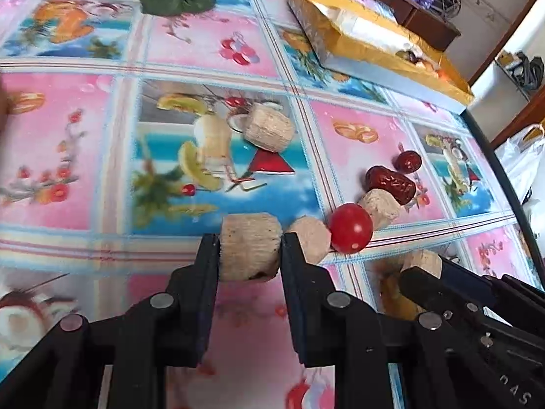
Operator: Suppose the beige cylindrical fruit chunk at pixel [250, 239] and the dark red date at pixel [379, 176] traded spots. Would the beige cylindrical fruit chunk then be nearer the camera than the dark red date?
Robot: no
Operator: If each object's y is its pixel distance from the top edge of the image, which is nearer zero, the dark red date or the beige cylindrical fruit chunk?
Robot: the dark red date
Operator: The dark red date sits toward which compass direction, east or west, if this photo was taken with the camera level and looking south?
Robot: west
Operator: Using a depth slice that isolates whichever of the beige cylindrical fruit chunk and the dark red date is nearer, would the slice contain the dark red date?
Robot: no
Operator: Starting from the middle of the photo, should the arm slide left or right to touch the dark red date?
Robot: right
